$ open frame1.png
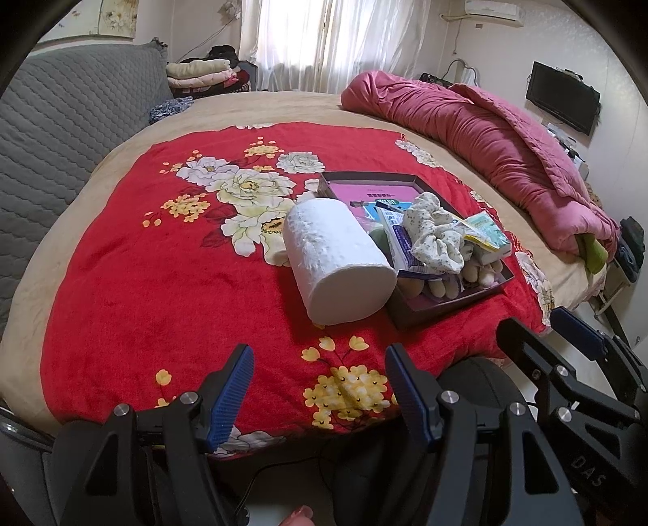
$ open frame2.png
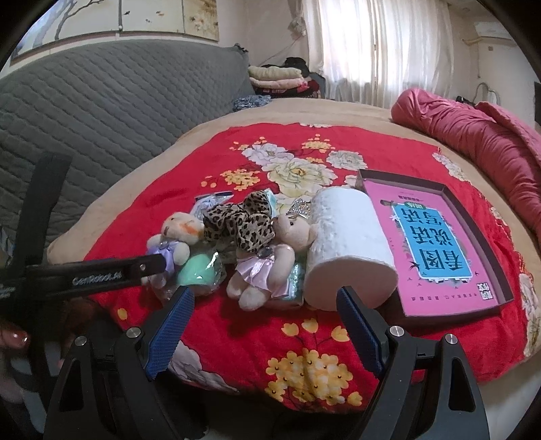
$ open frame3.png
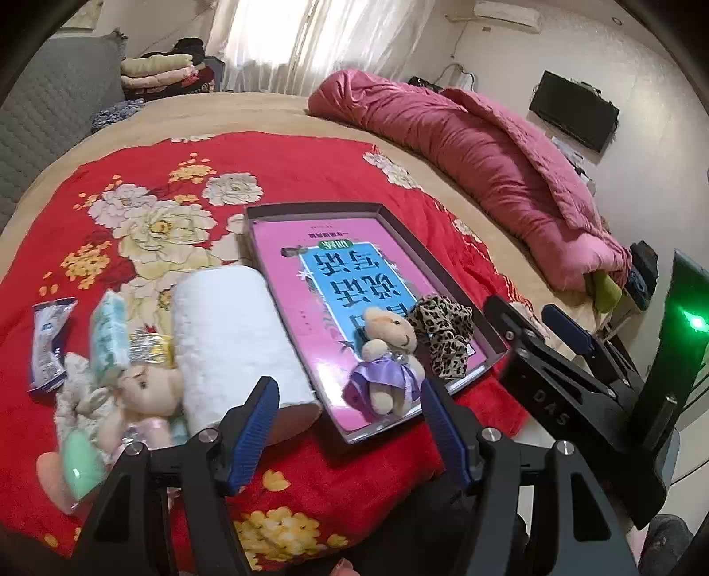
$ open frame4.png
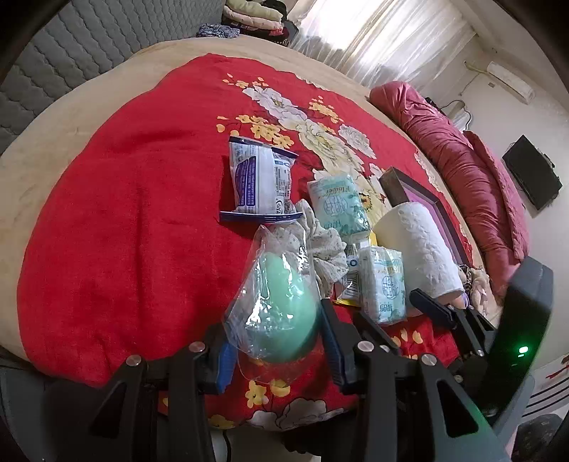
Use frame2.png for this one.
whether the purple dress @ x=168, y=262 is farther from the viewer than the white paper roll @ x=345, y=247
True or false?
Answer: true
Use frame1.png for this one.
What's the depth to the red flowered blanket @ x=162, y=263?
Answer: 28.0 cm
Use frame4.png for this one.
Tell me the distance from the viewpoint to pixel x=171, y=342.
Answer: 12.1 cm
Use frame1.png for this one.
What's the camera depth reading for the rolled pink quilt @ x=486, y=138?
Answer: 60.9 cm
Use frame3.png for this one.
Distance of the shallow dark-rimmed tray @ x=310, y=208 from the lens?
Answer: 36.9 cm
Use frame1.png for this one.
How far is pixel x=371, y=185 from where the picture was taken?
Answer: 45.5 cm
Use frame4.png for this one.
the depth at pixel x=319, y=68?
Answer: 95.7 cm
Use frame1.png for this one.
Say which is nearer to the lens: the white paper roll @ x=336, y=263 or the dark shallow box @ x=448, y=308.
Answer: the white paper roll
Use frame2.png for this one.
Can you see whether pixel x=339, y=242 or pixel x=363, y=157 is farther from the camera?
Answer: pixel x=363, y=157
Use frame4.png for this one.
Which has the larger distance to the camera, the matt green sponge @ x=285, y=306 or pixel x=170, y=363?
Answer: the matt green sponge @ x=285, y=306
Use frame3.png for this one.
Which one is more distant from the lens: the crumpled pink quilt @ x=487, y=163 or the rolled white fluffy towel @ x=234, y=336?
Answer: the crumpled pink quilt
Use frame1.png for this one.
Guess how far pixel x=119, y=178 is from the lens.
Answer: 44.2 cm
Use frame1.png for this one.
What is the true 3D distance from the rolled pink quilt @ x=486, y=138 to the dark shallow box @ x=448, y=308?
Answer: 76.1 cm
